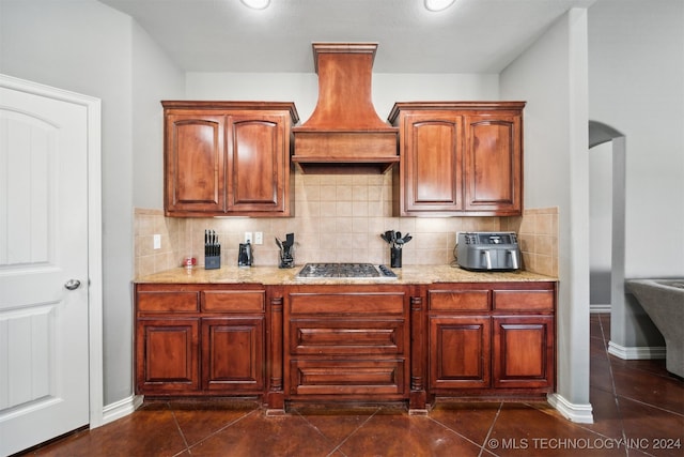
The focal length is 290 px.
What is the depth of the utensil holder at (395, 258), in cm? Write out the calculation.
Opposite edges: (396, 246), (396, 268)
True size ~ 19.2 cm
Size in the image = 268 - 246 = 22 px
Depth = focal length * true size / size in the image = 290 * 19.2 / 22 = 253.1 cm
